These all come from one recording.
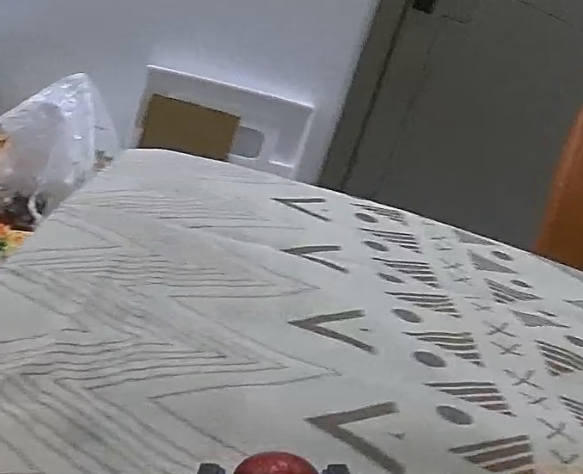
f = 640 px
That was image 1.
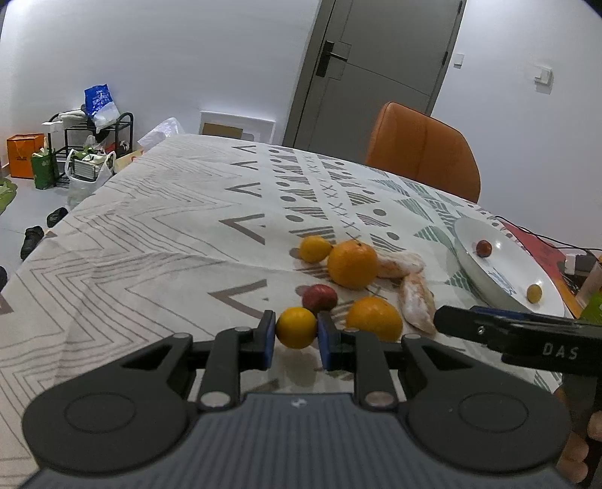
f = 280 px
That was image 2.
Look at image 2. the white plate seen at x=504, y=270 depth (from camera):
0.34 meters.
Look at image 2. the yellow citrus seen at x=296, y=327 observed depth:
0.14 meters.
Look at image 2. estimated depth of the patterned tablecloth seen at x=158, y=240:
0.21 meters.
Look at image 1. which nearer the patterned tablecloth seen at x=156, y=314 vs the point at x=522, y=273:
The patterned tablecloth seen at x=156, y=314.
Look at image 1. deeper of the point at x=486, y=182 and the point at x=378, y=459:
The point at x=486, y=182.
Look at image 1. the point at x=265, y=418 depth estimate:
0.25 meters.
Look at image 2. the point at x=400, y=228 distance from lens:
0.34 meters.
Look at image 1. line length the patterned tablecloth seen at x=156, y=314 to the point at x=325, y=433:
0.10 meters.
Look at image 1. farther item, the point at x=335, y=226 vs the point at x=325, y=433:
The point at x=335, y=226.
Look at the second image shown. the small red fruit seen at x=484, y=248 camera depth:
0.34 meters.
